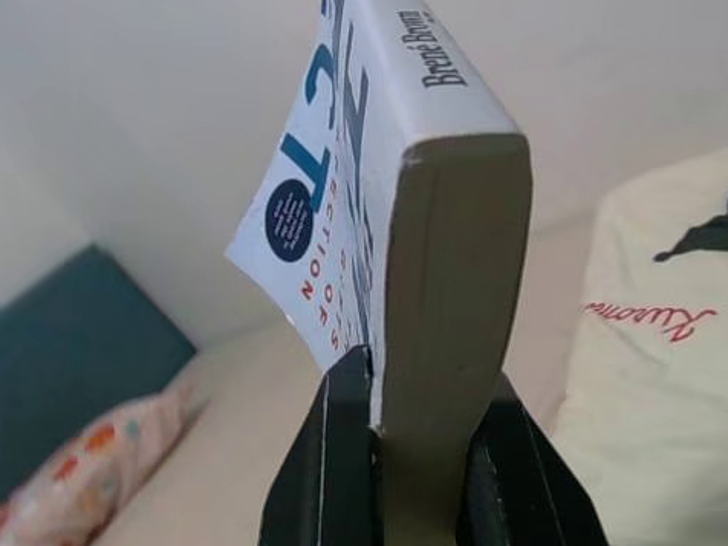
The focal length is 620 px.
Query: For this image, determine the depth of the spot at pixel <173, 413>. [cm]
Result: 130.2 cm
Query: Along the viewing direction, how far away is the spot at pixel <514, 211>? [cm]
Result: 6.2 cm
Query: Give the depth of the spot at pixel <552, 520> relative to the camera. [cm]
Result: 6.6 cm
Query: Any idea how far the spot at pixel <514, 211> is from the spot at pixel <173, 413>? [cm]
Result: 134.4 cm
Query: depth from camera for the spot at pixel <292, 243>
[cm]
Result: 21.3 cm
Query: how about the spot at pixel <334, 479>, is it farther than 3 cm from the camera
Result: Yes
